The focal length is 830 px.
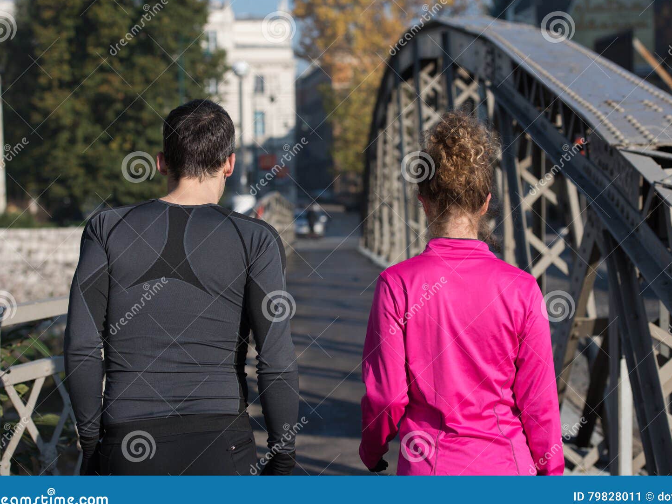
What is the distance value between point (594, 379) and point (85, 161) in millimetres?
29580

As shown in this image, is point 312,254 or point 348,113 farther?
point 348,113

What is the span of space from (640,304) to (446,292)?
246 cm

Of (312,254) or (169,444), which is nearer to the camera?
(169,444)

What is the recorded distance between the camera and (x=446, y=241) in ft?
7.35

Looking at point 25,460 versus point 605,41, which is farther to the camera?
point 605,41

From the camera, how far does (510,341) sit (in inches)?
84.4

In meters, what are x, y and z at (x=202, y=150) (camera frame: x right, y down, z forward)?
(-0.39, -0.30, 2.44)

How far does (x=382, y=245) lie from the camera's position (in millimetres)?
21062

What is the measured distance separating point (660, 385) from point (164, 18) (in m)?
32.4

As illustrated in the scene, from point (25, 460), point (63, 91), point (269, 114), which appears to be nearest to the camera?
point (25, 460)

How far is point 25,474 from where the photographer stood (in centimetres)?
404

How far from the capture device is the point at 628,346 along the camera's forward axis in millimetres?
4253

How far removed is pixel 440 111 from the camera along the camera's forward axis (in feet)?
44.7

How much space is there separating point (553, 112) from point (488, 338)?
12.7 ft

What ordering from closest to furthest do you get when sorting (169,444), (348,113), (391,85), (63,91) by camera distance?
1. (169,444)
2. (391,85)
3. (63,91)
4. (348,113)

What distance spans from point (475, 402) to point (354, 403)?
16.2 ft

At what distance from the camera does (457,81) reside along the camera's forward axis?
1040 centimetres

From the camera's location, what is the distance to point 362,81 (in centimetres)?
3664

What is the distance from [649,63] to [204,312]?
28.0m

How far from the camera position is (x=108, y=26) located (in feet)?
108

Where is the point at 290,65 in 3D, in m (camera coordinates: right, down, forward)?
(-2.99, -12.19, 54.31)

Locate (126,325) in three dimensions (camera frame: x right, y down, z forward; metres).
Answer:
(-0.59, 0.21, 2.33)
